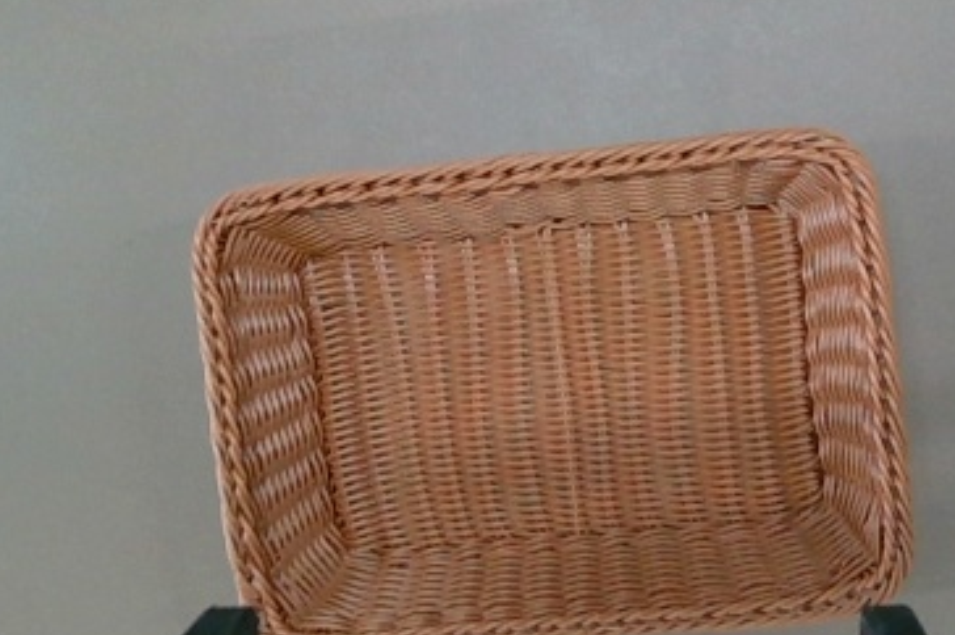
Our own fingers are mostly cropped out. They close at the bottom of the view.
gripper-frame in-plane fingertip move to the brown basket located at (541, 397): 4 centimetres to the left, 5 centimetres down.
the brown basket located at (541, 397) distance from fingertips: 39 centimetres.
